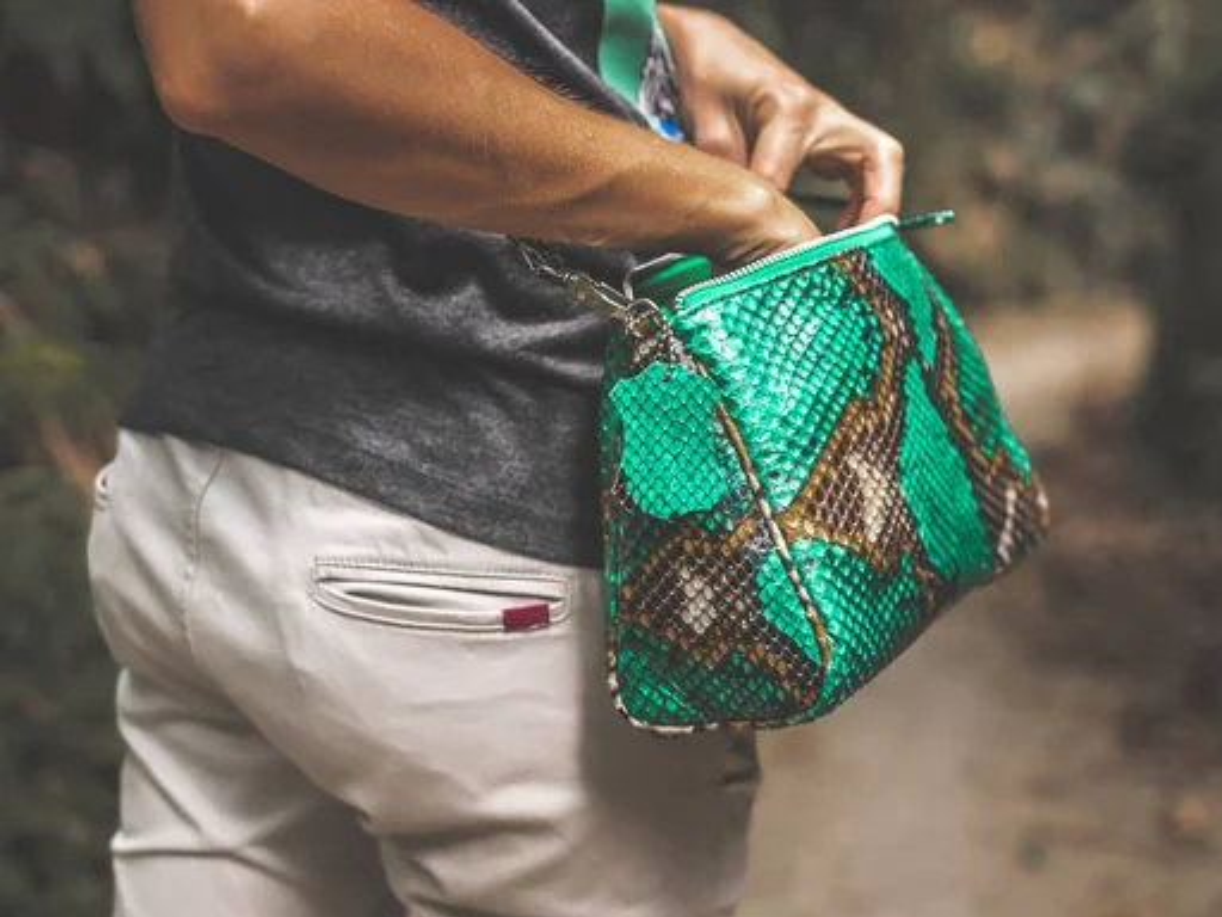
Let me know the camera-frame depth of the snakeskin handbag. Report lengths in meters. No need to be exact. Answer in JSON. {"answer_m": 1.2}
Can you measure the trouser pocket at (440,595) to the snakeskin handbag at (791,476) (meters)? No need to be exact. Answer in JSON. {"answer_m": 0.2}
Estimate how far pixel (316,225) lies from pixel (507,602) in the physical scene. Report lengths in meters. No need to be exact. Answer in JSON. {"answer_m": 0.2}
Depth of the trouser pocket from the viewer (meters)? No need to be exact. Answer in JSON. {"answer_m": 1.2}
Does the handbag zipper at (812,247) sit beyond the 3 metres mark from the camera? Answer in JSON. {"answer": false}
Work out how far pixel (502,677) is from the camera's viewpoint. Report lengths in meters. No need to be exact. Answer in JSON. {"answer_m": 1.2}
